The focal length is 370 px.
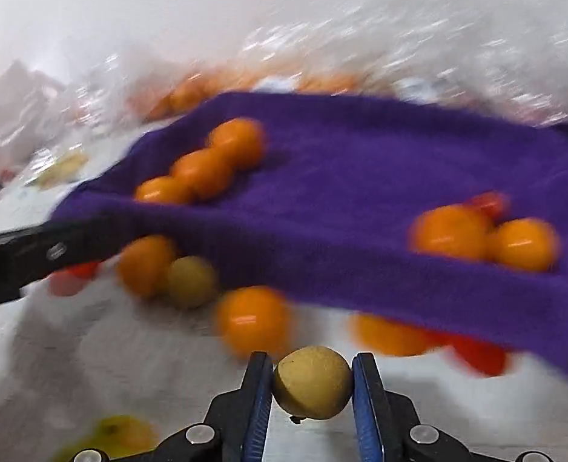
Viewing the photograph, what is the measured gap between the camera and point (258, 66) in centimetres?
43.1

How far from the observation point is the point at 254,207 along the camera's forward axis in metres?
0.252

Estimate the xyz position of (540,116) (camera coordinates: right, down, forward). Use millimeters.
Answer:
(244, -118, 288)

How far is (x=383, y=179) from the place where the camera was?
264mm

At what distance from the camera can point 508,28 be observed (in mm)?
291

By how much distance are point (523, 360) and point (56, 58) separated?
0.826 meters

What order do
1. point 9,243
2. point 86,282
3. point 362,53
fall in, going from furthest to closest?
point 362,53 > point 86,282 > point 9,243

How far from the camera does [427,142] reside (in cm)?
30.3

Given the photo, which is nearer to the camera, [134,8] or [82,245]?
[82,245]

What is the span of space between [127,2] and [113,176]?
1.389 ft

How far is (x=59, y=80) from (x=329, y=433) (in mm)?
782

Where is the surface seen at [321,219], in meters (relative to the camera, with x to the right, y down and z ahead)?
(0.023, -0.007, 0.233)

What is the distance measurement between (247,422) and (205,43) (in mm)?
545

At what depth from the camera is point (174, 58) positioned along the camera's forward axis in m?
0.529

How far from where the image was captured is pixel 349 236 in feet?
0.540

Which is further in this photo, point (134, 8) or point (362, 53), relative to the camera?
point (134, 8)

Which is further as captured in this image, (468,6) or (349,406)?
(468,6)

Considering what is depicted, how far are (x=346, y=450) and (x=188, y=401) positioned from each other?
71mm

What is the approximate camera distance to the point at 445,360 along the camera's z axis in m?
0.149

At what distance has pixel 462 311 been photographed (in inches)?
5.92

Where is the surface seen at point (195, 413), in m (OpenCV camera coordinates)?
(-0.039, 0.076, 0.142)

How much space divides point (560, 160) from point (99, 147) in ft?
1.522

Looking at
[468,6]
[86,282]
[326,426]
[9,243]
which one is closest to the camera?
[9,243]
